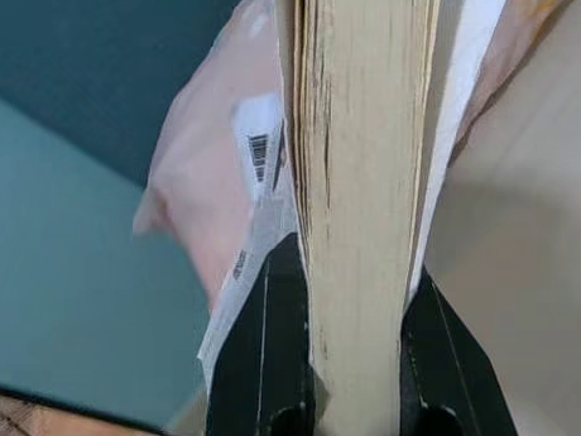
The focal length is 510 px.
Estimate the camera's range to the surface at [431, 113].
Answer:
Around 7.9cm
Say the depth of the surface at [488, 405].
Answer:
Around 6.6cm
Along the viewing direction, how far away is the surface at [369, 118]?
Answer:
Around 7.4cm
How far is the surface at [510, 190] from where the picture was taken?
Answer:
Around 38.3cm
